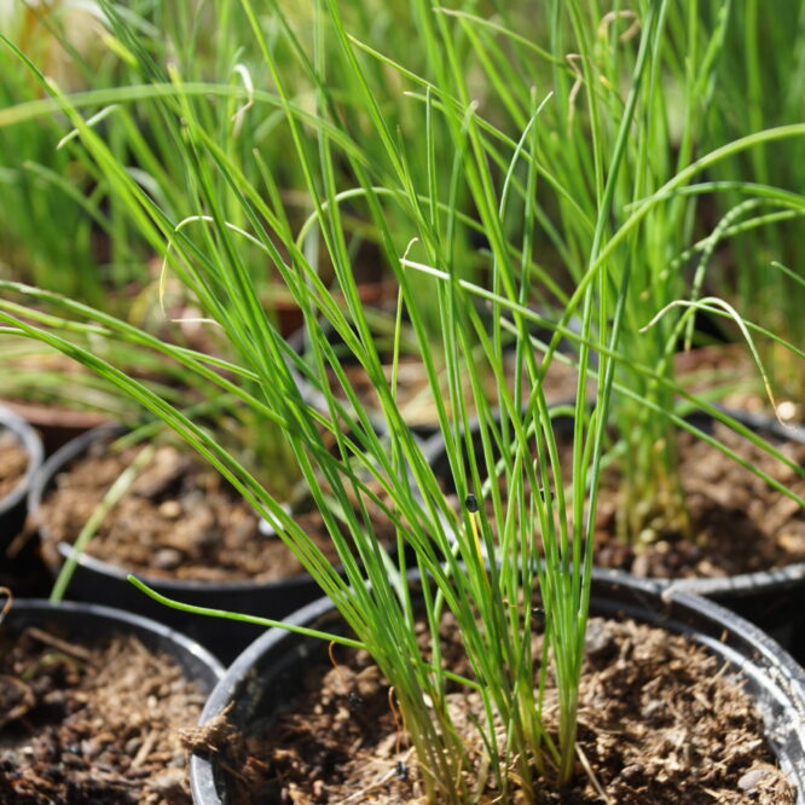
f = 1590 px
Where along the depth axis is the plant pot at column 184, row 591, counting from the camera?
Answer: 0.391 meters
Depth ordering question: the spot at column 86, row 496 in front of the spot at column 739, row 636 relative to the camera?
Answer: No
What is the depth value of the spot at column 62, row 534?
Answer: 0.427 meters
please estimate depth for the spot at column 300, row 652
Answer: 0.339 meters
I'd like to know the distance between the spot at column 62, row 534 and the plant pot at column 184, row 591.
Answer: 0.054 meters
